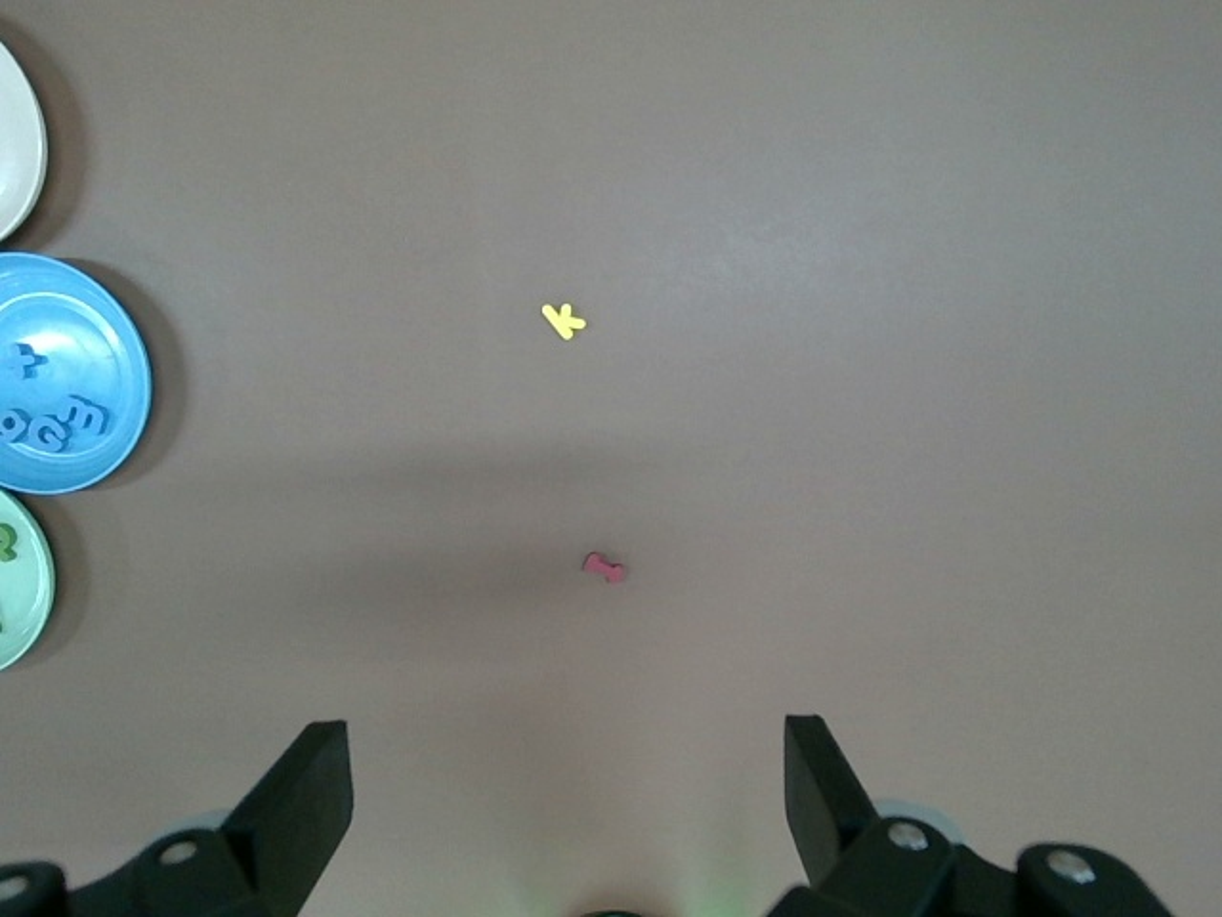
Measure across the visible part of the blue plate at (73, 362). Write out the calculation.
Physical size ≈ 18.2 cm
Opposite edges: (75, 270), (75, 490)
Size in the image = 490 - 270 = 220 px
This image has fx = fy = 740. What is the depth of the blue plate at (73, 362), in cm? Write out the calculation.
Distance from the camera = focal length × physical size / size in the image = 740 × 18.2 / 220 = 61.2 cm
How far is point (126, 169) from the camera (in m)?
0.597
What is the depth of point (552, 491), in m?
0.629
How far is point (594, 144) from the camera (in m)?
0.581
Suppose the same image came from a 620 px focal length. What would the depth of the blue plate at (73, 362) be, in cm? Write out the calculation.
Distance from the camera = focal length × physical size / size in the image = 620 × 18.2 / 220 = 51.3 cm
